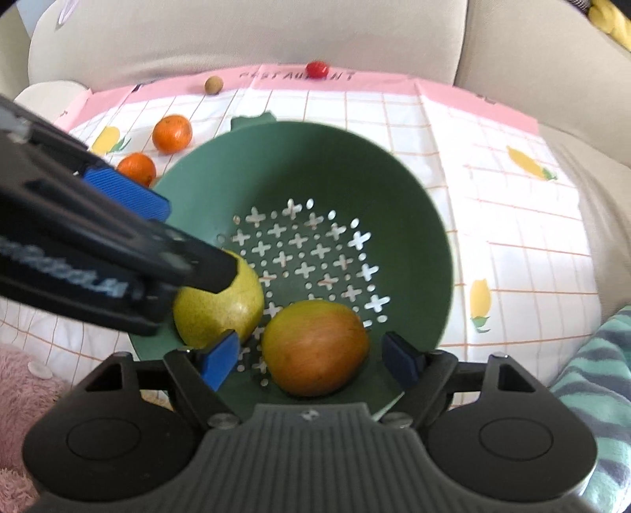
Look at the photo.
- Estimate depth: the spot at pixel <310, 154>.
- 20.6 centimeters
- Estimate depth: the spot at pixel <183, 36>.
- 35.9 centimeters
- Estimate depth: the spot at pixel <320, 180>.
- 22.4 centimeters
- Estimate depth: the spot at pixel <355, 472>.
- 4.2 centimeters
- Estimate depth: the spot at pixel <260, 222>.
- 25.0 centimeters
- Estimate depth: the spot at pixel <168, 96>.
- 34.8 centimeters
